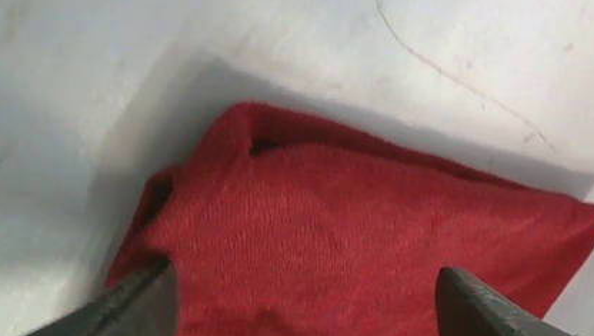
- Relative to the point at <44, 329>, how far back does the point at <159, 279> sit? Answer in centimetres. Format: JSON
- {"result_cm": 3.6}
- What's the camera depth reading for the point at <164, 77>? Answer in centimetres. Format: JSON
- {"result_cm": 12.3}
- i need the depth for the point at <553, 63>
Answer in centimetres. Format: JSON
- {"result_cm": 20.8}
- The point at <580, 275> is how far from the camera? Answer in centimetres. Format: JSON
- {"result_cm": 39.8}
